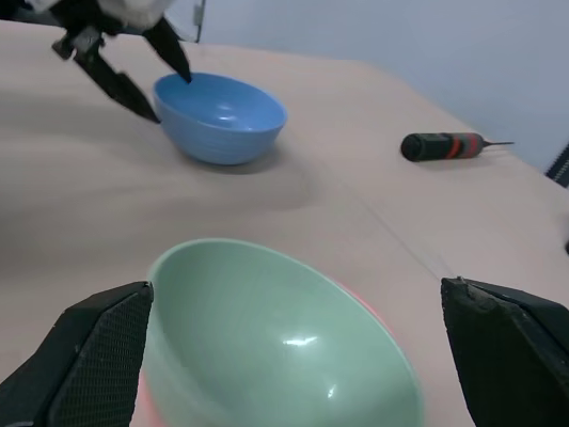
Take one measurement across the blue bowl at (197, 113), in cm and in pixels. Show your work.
True size ≈ 11.3 cm
Edge pixels: (154, 99), (275, 139)
Size in the image = sqrt((275 - 154)^2 + (139 - 99)^2) = 127 px
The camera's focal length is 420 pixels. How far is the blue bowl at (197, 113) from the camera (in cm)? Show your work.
Depth = focal length * true size / size in the image = 420 * 11.3 / 127 = 37.4 cm
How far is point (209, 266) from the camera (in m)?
0.22
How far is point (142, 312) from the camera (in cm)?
9.5
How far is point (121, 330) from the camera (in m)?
0.08
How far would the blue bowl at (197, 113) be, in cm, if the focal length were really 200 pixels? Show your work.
Depth = focal length * true size / size in the image = 200 * 11.3 / 127 = 17.8 cm
